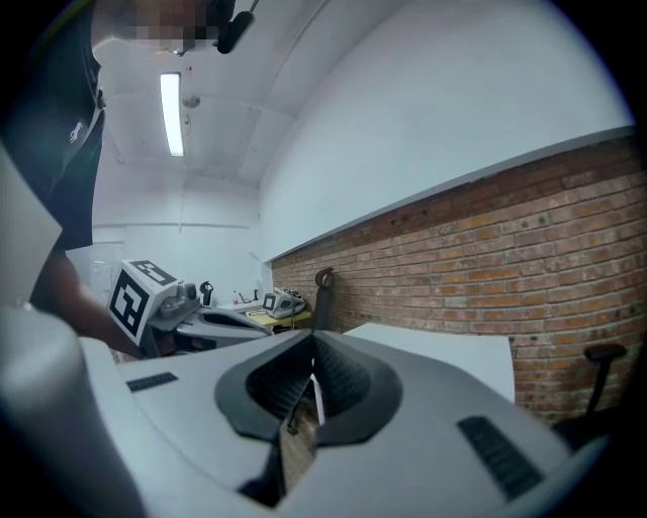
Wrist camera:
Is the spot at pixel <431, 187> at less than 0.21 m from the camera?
No
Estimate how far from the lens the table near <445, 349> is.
0.456 m
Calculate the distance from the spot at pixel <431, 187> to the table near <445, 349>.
0.669 m
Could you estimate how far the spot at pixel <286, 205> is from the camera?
1.703 m
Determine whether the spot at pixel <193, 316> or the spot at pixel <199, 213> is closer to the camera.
The spot at pixel <193, 316>
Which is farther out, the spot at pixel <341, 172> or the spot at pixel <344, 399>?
The spot at pixel <341, 172>
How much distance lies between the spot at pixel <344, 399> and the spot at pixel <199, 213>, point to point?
2.893 m
